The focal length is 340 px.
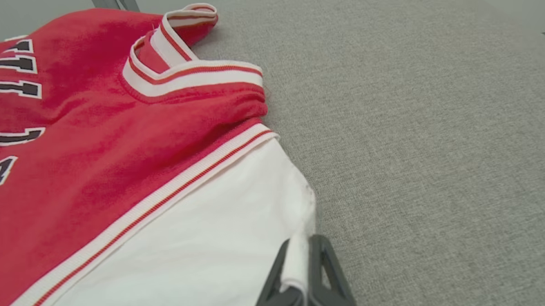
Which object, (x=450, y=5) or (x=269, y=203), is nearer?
(x=269, y=203)

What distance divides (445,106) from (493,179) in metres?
0.061

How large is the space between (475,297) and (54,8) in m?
0.738

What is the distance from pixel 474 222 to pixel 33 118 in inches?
10.10

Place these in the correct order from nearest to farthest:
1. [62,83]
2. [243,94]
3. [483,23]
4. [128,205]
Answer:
[128,205] < [243,94] < [62,83] < [483,23]

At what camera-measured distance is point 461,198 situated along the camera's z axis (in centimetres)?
16.1

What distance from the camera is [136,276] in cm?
12.8

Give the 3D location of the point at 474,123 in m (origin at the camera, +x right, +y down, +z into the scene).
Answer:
(0.119, -0.018, 0.198)

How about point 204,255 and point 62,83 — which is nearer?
point 204,255

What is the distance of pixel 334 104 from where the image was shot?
22.1cm

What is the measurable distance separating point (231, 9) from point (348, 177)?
0.830ft

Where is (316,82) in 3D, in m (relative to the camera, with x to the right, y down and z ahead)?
(0.030, -0.047, 0.241)

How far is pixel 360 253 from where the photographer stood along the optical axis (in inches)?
5.74

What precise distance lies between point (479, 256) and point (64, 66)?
272 millimetres

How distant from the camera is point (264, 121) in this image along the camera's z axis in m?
0.214

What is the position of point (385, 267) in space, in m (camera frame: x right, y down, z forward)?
(0.049, 0.050, 0.139)

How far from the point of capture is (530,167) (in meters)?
0.170

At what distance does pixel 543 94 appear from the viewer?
0.213 m

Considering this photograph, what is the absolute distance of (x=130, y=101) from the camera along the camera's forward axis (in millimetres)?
224

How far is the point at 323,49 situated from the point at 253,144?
12.8cm

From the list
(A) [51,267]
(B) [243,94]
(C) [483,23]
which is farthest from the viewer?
(C) [483,23]

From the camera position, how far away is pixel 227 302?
0.376 ft

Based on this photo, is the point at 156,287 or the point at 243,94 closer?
the point at 156,287
